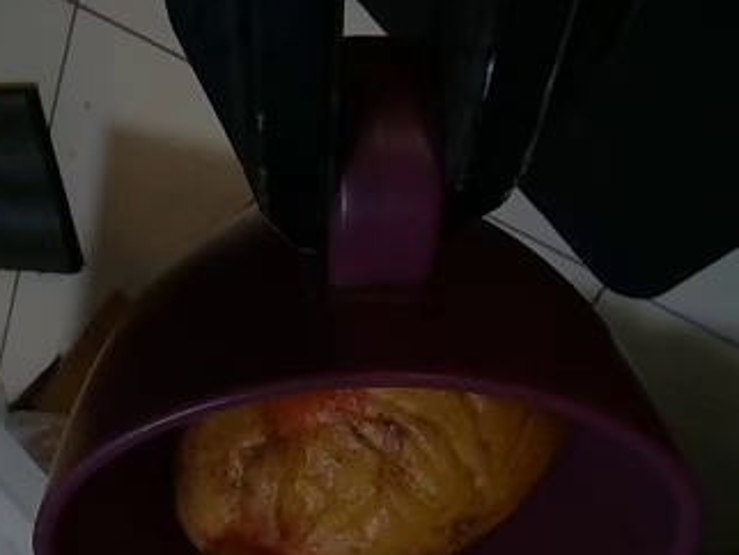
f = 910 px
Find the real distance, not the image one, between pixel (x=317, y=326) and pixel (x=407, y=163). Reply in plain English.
A straight line from pixel (x=317, y=326) to pixel (x=407, y=163) would be 2.4 cm long.

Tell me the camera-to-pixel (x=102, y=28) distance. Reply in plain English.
The distance from the camera to pixel (x=102, y=28) is 89.2 cm.

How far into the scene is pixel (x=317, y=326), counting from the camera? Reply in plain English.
Pixel (x=317, y=326) lies at roughly 10.1 cm from the camera.

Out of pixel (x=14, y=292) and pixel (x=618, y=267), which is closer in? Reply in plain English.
Comparing pixel (x=14, y=292) with pixel (x=618, y=267), the nearer to the camera is pixel (x=618, y=267).

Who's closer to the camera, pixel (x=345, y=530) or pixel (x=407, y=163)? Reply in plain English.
The nearer to the camera, of pixel (x=345, y=530) and pixel (x=407, y=163), is pixel (x=407, y=163).

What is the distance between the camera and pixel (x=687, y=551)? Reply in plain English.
Relative to the camera, pixel (x=687, y=551) sits at a depth of 15.1 cm.

